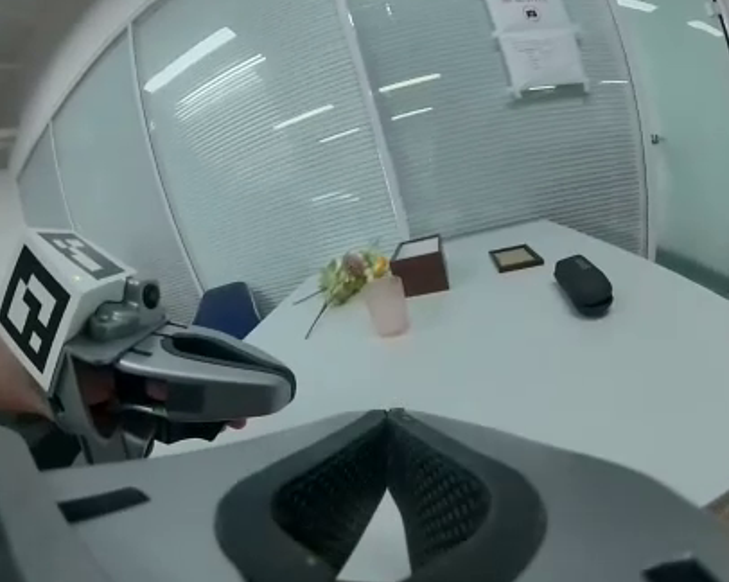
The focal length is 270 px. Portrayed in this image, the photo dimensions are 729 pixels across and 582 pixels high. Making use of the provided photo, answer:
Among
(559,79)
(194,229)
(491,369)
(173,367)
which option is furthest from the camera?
(194,229)

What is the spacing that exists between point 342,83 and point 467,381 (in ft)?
3.586

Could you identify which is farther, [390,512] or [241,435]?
[241,435]

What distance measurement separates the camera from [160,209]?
1.238 meters

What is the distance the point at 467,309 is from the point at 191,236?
1352mm

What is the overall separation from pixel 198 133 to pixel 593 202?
1770 mm

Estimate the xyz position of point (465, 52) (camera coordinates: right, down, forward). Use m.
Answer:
(0.363, -0.884, 0.765)

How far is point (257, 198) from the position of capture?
112.3cm

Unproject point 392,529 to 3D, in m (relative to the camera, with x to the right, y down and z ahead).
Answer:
(0.021, 0.212, 0.199)

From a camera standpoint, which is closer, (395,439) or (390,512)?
(395,439)

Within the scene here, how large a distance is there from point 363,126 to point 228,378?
1046 millimetres

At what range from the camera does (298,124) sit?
978 mm

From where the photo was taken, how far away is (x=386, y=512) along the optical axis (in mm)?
215

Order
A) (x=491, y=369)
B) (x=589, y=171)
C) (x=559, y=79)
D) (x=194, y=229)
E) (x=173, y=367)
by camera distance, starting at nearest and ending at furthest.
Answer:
(x=173, y=367) → (x=491, y=369) → (x=559, y=79) → (x=589, y=171) → (x=194, y=229)

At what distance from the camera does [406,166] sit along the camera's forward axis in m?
0.974

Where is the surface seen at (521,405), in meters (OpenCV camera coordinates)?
(0.179, 0.134, 0.273)

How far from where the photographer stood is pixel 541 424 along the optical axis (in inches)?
9.41

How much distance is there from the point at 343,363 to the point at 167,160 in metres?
1.388

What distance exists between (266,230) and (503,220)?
3.307 feet

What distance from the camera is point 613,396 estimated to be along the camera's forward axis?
0.735 feet

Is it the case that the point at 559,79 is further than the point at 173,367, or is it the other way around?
the point at 559,79

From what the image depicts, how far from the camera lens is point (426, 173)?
0.969 meters

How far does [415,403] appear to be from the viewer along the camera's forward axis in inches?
13.29
